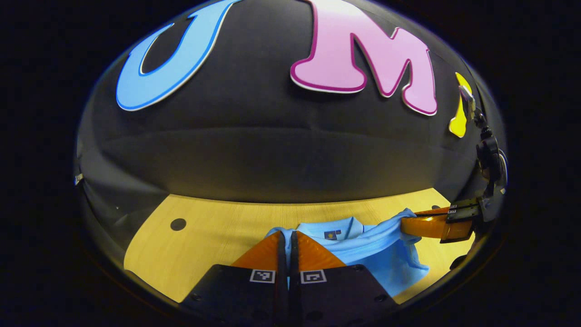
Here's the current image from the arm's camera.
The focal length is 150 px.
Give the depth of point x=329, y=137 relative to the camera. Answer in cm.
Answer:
The camera is 23.7 cm from point x=329, y=137.
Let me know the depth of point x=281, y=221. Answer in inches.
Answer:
The depth is 12.7 in.
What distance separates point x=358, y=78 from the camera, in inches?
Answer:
Approximately 6.6 in.
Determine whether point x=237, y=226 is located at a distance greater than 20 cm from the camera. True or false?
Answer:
True
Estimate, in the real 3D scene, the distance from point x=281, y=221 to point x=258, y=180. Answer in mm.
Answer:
The distance is about 126 mm.
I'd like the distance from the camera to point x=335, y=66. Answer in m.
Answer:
That's 0.156 m.
